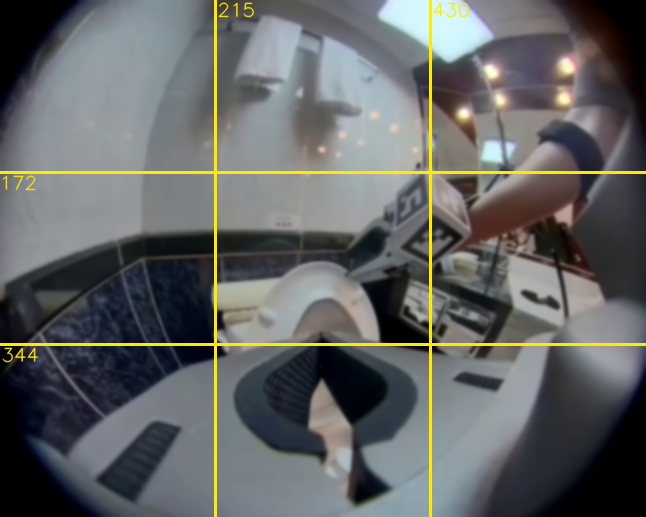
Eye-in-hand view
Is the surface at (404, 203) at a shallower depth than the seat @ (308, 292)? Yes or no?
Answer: yes
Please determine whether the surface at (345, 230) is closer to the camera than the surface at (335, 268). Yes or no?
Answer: no
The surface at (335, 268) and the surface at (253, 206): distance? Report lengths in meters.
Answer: 0.277
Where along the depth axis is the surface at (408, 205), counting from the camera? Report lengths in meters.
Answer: 0.154
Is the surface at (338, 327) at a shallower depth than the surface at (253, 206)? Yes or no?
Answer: yes
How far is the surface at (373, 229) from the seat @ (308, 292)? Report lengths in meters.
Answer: 0.172
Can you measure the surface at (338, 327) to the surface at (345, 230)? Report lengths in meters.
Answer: 0.350
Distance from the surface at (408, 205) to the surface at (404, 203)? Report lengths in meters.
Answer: 0.012
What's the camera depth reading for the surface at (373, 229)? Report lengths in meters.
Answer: 0.255
